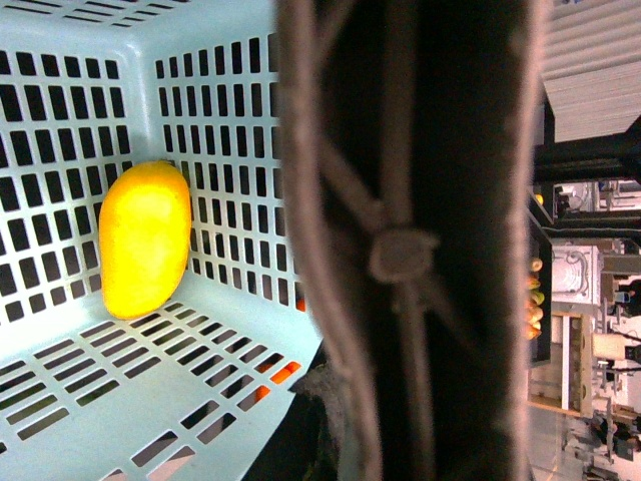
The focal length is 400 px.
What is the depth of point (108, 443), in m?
0.216
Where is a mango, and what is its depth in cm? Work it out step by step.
Location: (145, 239)
Edges: (145, 162), (145, 315)
Size in pixels = 315 - 162 = 153 px
Real size ~ 11.7 cm
Distance = focal length * real size / size in pixels = 400 * 11.7 / 153 = 30.6 cm
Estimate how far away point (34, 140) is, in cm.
26.2
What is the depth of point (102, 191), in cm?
29.7
